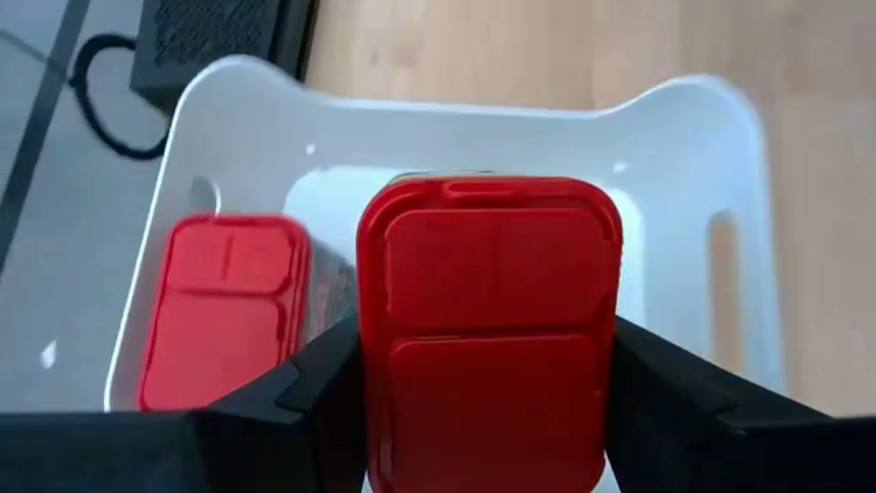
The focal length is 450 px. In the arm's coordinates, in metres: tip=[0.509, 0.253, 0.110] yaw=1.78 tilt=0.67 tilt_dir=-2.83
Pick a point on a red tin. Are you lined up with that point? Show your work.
Red tin: at (489, 329)
Where the gripper would land if lowered vertically: (482, 328)
Offset right in the picture ≈ 0.001 m
Offset up in the picture ≈ -0.005 m
Picture right, in the arm's axes = (cos(yaw), sin(yaw)) = (cos(1.78), sin(1.78)) = (-0.208, 0.978)
Picture up, in the arm's axes = (-sin(yaw), cos(yaw)) = (-0.978, -0.208)
Move = offset right × picture right + offset up × picture up = 0.001 × (-0.208, 0.978) + (-0.005) × (-0.978, -0.208) = (0.005, 0.002) m
Goal = tip + move = (0.509, 0.253) + (0.005, 0.002) = (0.514, 0.255) m
Length of the move = √(0.005² + 0.002²) = 0.005 m
Lined up (within 0.02 m)? 0.005 < 0.02, so yes
